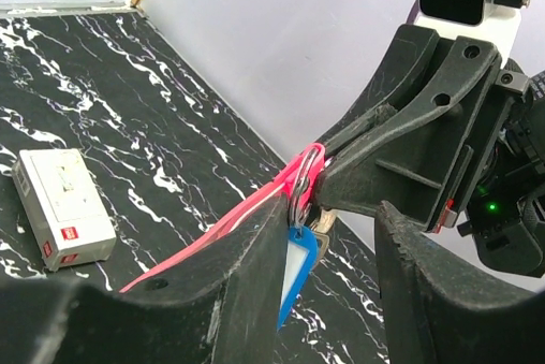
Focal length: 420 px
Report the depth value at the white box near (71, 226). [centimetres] around 37.9 centimetres
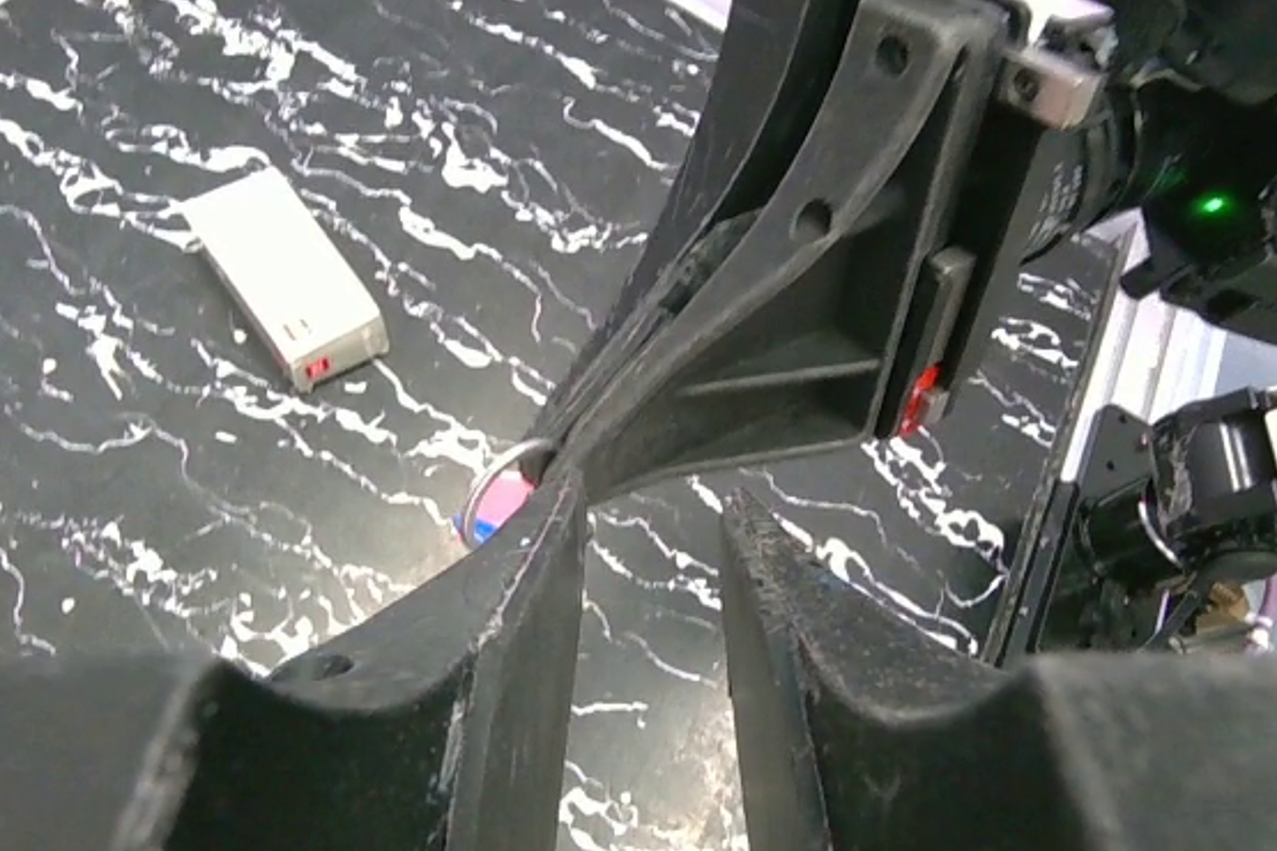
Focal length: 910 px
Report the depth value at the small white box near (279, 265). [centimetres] around 47.0 centimetres
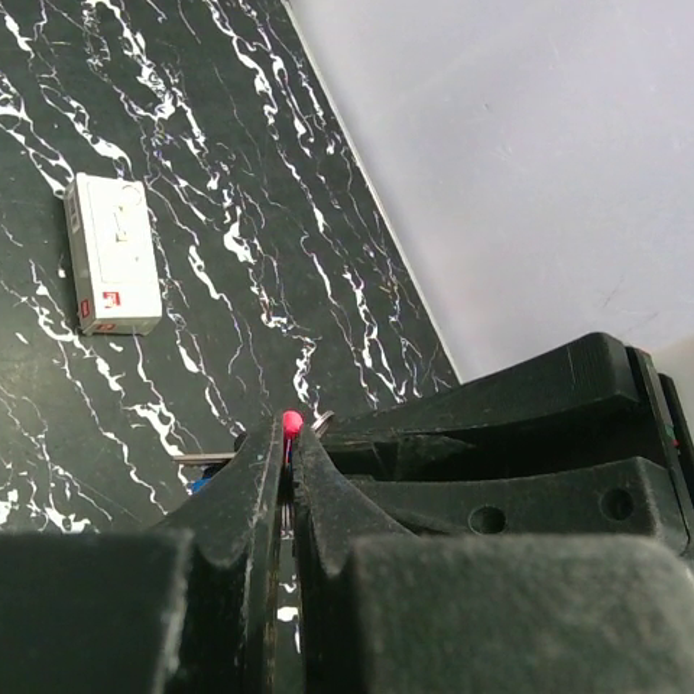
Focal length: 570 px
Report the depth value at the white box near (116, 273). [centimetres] around 41.5 centimetres
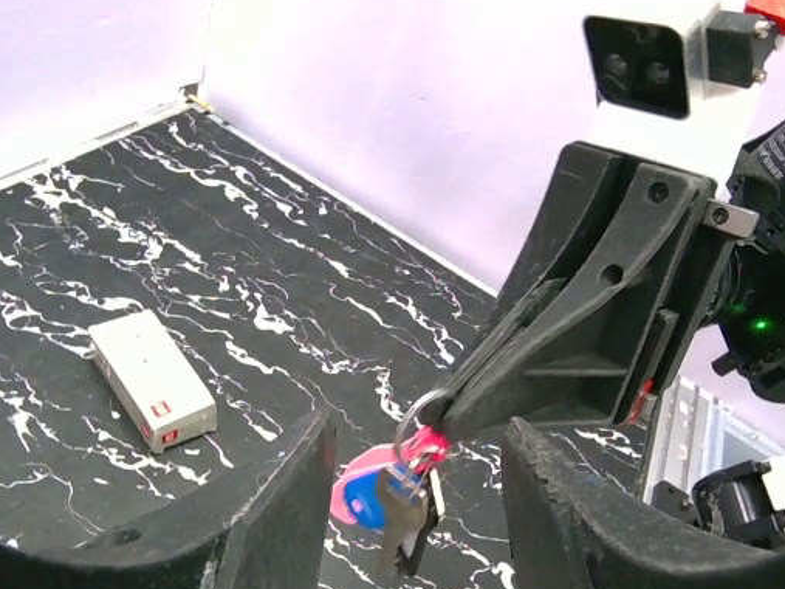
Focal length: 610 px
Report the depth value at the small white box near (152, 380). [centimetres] around 47.9 centimetres
